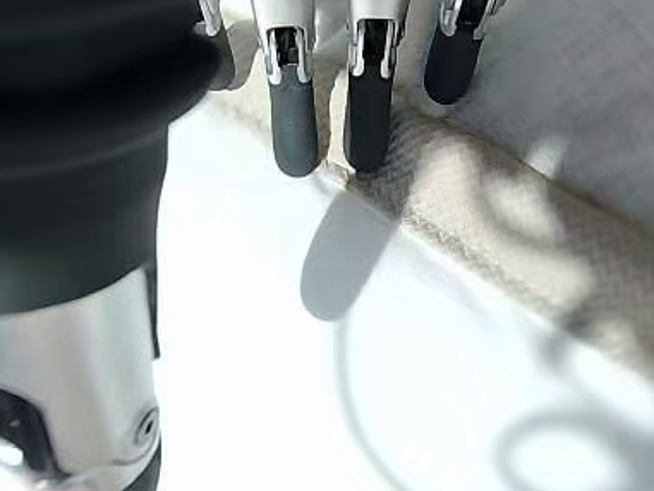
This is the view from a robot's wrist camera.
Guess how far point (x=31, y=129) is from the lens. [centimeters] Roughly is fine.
Approximately 5 cm.
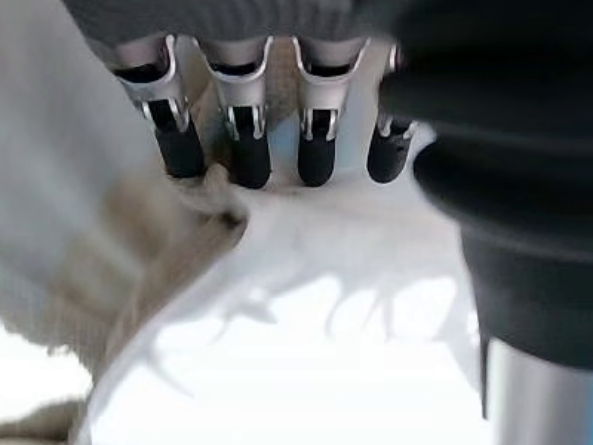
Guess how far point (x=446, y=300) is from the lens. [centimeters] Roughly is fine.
Approximately 18 cm.
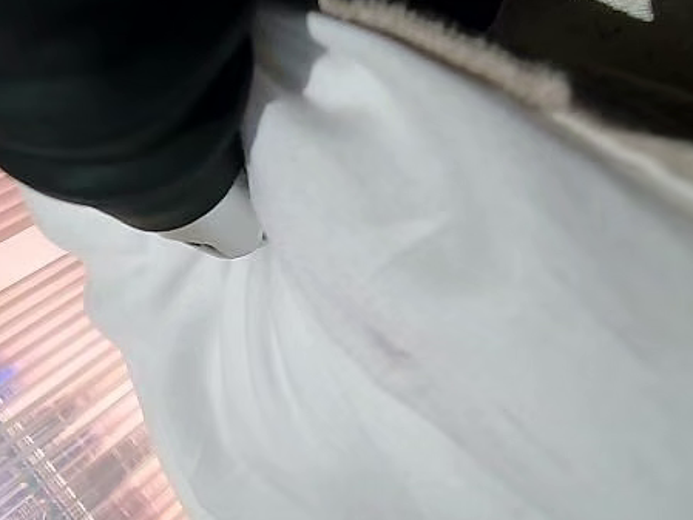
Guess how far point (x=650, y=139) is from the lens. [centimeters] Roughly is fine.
Approximately 7 cm.
